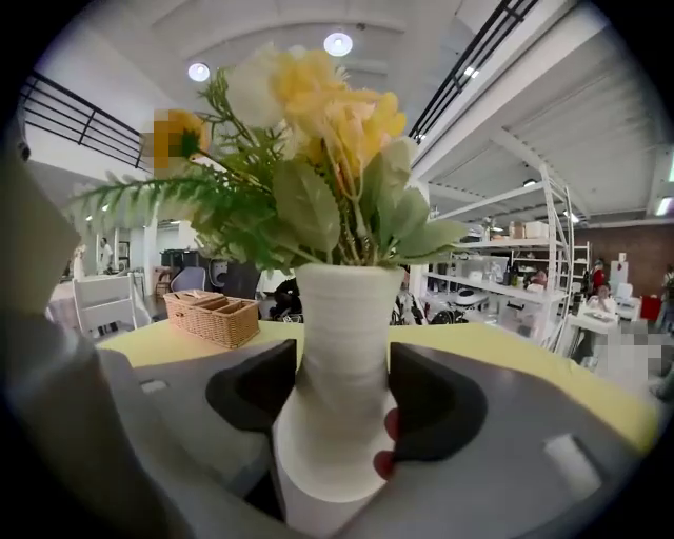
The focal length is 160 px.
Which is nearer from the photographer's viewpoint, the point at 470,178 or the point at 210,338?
the point at 210,338

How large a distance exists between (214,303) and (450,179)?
4040 millimetres

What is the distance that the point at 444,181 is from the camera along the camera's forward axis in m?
2.865

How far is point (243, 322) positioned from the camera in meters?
0.369

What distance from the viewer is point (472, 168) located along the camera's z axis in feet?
7.153

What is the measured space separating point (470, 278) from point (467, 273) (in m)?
0.120

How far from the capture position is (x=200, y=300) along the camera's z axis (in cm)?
37.2

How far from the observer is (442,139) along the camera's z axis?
1616mm

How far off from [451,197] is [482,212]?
81.56 inches

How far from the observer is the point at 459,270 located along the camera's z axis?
183.9 cm

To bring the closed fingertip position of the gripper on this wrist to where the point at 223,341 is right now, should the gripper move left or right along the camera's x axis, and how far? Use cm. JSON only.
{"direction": "left", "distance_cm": 28.7}

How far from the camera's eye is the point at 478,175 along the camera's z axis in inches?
90.68

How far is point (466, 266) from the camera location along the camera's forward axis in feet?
5.544

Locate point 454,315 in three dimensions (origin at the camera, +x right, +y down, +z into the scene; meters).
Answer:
(1.190, 0.526, 1.418)

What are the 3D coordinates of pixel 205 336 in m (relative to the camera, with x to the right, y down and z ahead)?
(-0.361, 0.192, 0.331)

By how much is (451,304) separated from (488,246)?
94.7 cm

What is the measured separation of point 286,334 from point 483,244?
1.858 meters

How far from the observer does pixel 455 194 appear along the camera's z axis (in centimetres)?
307.6

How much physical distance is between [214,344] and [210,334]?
0.030 meters

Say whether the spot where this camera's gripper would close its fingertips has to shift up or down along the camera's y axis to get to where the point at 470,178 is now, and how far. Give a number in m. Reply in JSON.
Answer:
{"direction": "up", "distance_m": 1.842}

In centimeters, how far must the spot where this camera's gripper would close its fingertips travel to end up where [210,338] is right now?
43.0

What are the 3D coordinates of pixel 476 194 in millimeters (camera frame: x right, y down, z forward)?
(3431, -1789, 3099)
